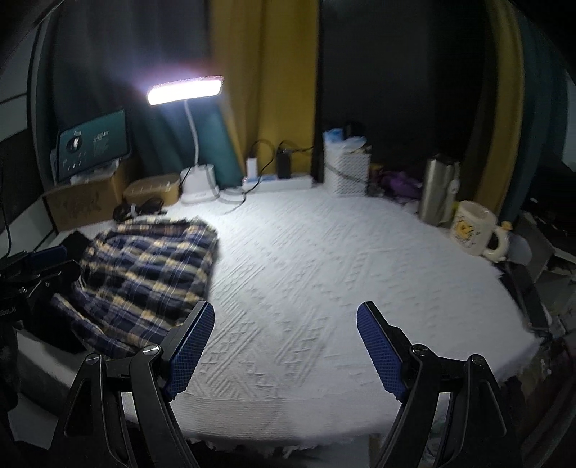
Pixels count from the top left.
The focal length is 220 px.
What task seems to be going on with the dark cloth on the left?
The dark cloth seems to be being handled or folded on the table, though the exact task isn't clear.
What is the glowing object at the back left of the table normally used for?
Lighting up the area
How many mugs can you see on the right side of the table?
One
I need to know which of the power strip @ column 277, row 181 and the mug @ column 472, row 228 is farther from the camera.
the power strip
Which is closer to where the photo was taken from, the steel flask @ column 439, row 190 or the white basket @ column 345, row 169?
the steel flask
